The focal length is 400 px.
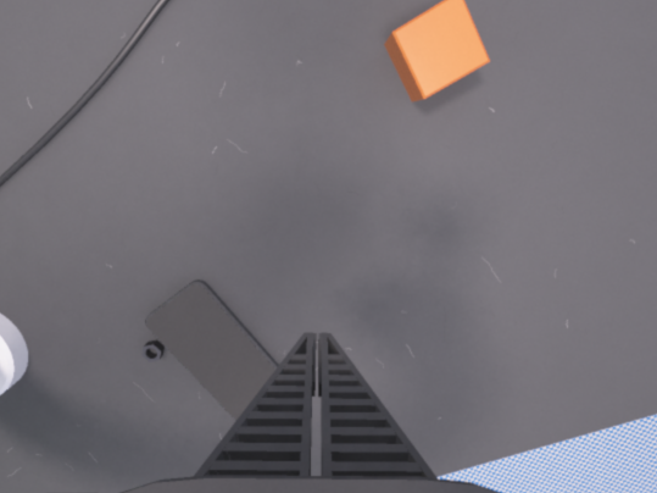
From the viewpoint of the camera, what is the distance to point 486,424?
0.380 m

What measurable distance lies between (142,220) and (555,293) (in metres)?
0.349

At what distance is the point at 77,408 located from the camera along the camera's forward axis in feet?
1.256

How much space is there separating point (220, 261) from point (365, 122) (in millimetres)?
164

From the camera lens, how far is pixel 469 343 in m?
0.354

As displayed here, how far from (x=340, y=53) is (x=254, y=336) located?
0.797ft

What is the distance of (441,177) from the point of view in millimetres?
310

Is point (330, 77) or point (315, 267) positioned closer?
point (330, 77)

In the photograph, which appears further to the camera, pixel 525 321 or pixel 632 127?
pixel 525 321

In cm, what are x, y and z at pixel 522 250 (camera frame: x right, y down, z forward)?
(15.8, 0.3, 32.8)

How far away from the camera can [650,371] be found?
36.0 centimetres

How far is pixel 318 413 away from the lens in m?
0.380

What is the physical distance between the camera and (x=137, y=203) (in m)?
0.320

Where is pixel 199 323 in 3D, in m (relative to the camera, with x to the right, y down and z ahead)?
(-0.112, 0.066, 0.344)

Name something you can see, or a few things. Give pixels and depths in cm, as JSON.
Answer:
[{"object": "block", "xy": [436, 48], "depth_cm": 24.2}, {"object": "nut", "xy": [150, 354], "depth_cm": 35.9}, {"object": "phone", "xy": [212, 345], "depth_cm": 35.0}]

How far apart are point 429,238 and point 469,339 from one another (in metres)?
0.101

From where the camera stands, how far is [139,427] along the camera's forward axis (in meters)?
0.389
